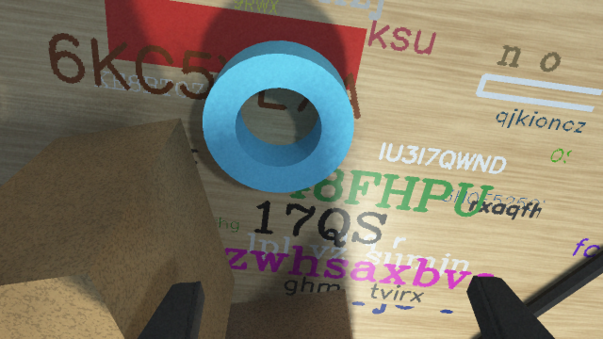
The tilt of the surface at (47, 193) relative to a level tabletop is 90°.
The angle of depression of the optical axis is 60°.
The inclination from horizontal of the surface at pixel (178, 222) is 90°.
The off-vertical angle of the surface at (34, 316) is 90°.
